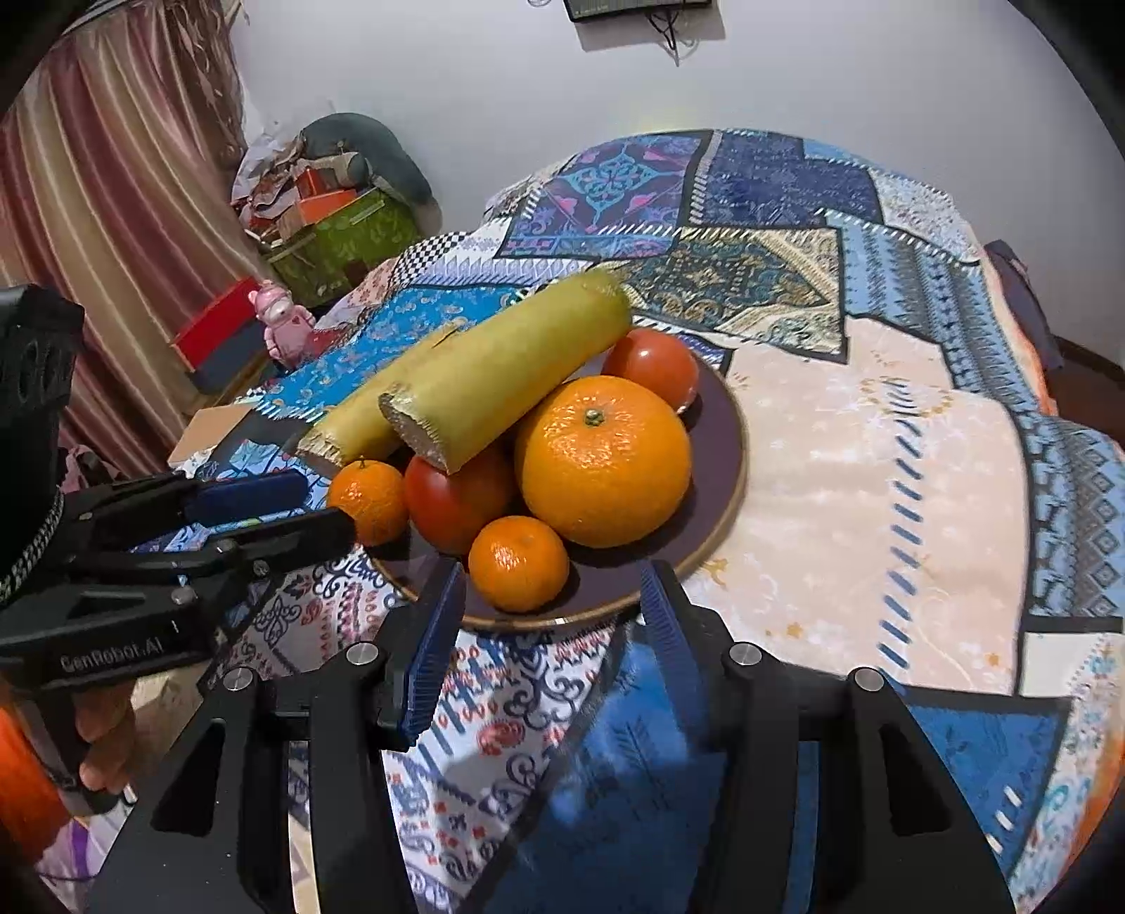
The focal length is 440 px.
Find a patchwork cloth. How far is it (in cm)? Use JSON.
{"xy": [915, 398], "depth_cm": 15.4}
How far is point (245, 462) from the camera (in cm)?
28.9
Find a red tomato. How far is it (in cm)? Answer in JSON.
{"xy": [451, 509], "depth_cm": 15.5}
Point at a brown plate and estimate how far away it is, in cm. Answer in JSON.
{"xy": [603, 585], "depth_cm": 15.7}
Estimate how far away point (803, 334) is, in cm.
25.1
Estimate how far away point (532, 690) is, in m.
0.144
